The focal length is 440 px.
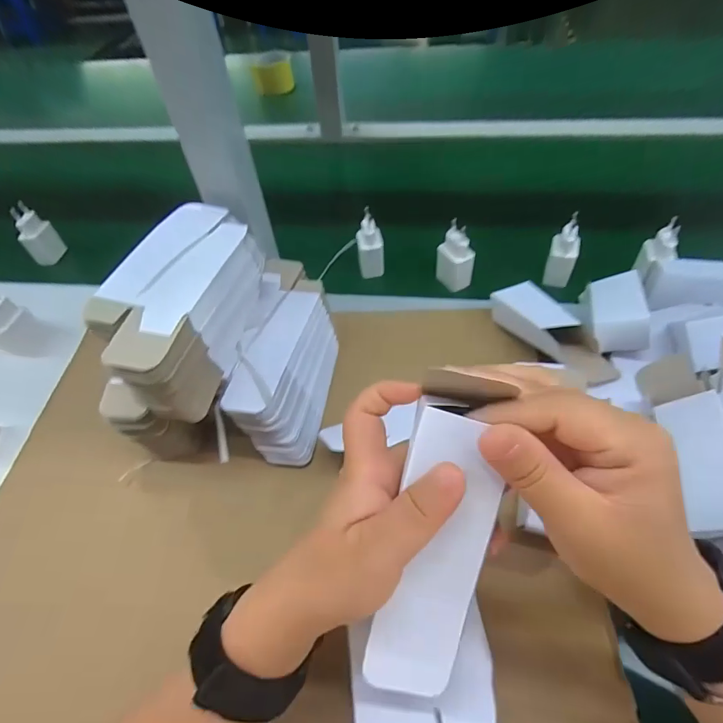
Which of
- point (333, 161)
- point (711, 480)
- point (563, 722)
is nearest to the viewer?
point (563, 722)

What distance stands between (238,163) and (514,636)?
41.3cm

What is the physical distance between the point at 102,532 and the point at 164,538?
9.1 centimetres

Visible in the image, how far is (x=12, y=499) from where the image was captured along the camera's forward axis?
402mm

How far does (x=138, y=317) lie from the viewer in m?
0.29

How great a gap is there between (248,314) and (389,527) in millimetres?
254

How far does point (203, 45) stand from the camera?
1.073ft

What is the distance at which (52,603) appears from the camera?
1.470 ft

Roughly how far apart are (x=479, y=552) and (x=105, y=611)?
506 millimetres

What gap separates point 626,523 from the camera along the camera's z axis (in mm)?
165

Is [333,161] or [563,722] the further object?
[333,161]

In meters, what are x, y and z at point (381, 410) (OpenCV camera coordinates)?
(0.010, 0.024, 0.220)

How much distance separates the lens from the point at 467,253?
0.50 metres

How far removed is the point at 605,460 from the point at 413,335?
33.5 centimetres

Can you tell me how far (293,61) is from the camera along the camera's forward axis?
916 mm

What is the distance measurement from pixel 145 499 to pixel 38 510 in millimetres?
145

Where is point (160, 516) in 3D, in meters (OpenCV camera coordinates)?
(-0.266, 0.205, 0.586)

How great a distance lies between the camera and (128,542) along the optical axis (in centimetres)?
54.5

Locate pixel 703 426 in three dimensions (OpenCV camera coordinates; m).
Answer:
(0.234, 0.044, 0.303)

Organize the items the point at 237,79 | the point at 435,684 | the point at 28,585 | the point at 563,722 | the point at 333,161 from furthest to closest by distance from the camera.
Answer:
the point at 237,79 > the point at 333,161 > the point at 28,585 > the point at 563,722 > the point at 435,684

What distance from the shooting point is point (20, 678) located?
16.30 inches

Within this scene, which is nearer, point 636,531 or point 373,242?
point 636,531
